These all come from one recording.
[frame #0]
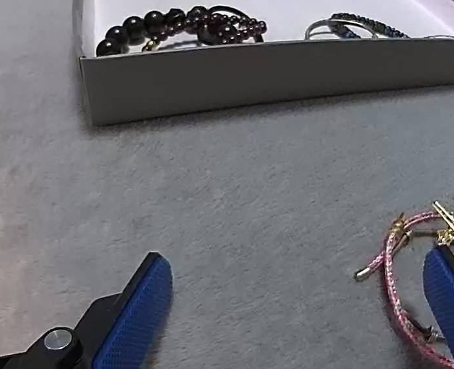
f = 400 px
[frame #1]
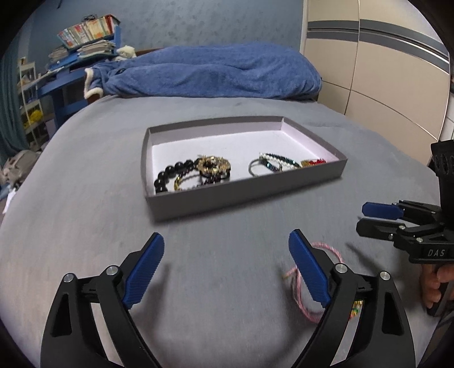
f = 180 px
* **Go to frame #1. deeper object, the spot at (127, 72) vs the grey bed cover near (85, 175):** the spot at (127, 72)
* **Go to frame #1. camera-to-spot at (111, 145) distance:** 29.3 cm
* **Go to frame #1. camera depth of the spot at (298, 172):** 19.5 cm
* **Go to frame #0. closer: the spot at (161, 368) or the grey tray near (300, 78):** the spot at (161, 368)
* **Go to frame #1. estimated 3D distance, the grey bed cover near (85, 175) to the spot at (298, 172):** 30.8 cm
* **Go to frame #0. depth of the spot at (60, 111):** 18.1 cm
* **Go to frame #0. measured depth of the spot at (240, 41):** 21.5 cm
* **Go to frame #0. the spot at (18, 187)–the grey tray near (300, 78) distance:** 13.7 cm
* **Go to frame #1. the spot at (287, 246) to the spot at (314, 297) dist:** 8.5 cm
